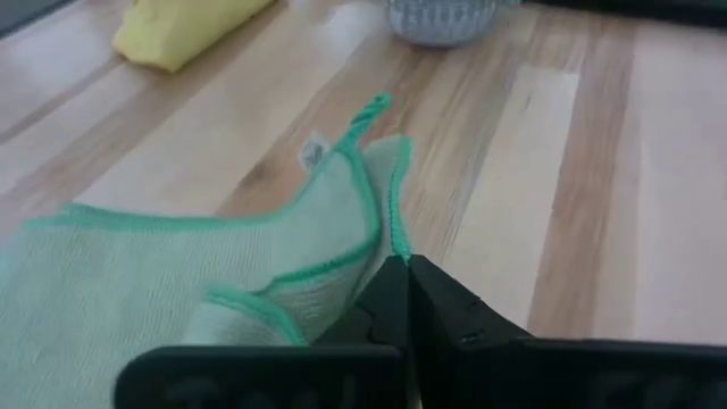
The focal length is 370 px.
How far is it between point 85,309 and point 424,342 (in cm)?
17.6

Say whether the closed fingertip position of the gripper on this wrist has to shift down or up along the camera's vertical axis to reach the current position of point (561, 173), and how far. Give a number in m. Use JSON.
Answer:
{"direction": "up", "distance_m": 0.039}

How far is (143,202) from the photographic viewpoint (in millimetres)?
220

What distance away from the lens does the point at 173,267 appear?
7.34 inches

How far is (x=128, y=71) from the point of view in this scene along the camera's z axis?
306 mm

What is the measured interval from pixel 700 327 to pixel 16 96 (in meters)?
0.47

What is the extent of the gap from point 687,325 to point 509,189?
0.10 meters

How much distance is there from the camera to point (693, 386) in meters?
0.04

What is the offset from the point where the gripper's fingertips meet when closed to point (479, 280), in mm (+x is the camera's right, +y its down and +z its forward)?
(47, 18, 73)

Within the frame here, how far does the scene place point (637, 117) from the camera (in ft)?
0.82

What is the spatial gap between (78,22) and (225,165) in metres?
0.28

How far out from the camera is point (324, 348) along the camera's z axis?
3.6 cm

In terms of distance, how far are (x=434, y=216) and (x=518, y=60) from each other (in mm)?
174

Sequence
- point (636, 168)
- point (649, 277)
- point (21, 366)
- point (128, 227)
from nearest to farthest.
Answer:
point (21, 366) → point (649, 277) → point (128, 227) → point (636, 168)

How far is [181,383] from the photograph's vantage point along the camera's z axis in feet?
0.12

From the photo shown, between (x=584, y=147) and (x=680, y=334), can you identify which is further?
(x=584, y=147)

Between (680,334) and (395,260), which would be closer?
(395,260)

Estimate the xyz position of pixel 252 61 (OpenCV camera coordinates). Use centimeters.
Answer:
(-9.4, -12.1, 30.7)

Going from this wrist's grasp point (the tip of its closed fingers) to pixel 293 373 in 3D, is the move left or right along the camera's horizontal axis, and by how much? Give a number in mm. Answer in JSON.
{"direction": "left", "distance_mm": 17}

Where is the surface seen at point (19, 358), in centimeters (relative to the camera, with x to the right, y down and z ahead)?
(-15.2, 6.7, 16.1)

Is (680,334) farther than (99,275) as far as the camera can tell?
No

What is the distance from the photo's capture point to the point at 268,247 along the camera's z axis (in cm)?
19.2

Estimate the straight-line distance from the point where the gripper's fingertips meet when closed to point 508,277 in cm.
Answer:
9.7

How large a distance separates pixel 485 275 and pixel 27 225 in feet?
0.81

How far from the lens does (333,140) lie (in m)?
0.25

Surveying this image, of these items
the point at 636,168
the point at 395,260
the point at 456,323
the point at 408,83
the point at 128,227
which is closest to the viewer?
the point at 456,323

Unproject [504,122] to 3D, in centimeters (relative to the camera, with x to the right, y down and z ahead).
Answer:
(9.6, -5.8, 25.2)
